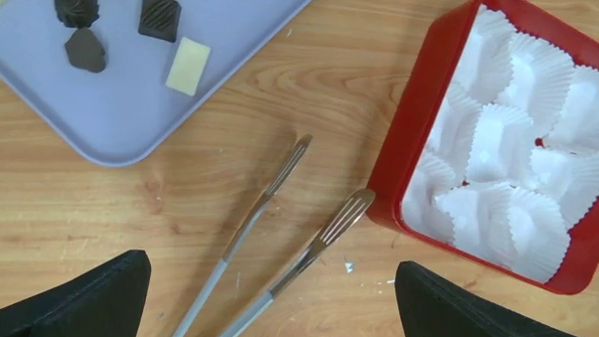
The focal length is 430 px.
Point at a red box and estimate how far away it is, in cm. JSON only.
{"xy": [412, 124], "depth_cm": 31.7}
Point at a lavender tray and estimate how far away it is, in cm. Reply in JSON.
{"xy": [142, 109], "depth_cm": 31.2}
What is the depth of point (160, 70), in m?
0.312
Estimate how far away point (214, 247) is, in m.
0.337
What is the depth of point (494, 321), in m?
0.091
